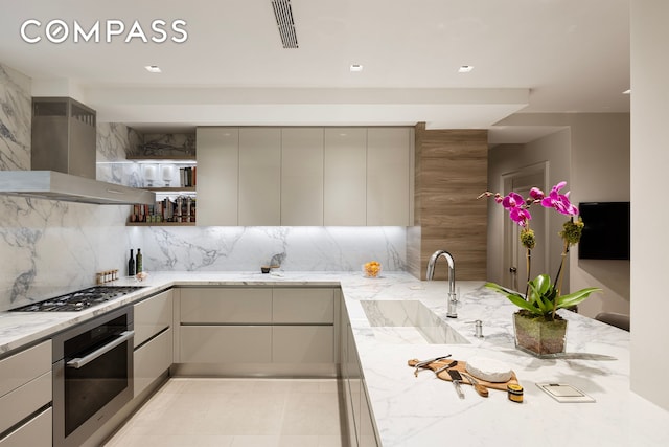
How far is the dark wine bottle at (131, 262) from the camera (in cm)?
379.5
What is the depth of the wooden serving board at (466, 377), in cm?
127.6
